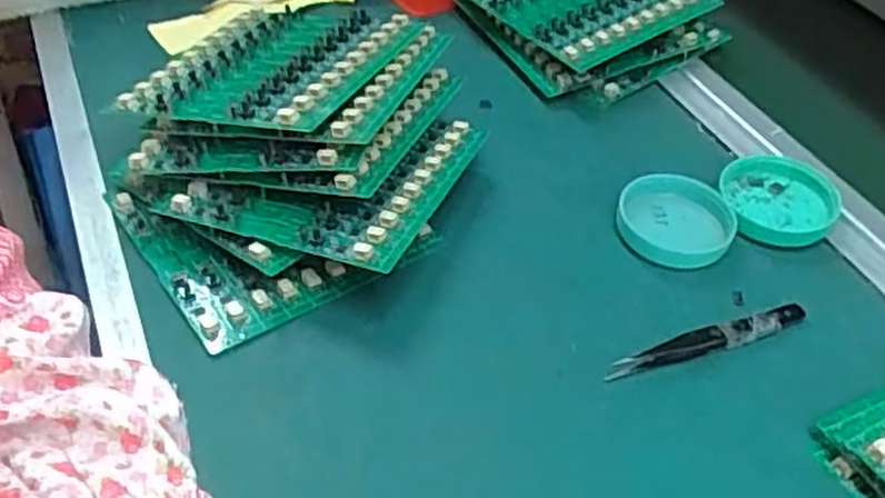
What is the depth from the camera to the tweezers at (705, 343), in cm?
40.6
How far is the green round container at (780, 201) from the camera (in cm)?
47.6
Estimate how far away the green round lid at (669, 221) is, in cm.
46.3
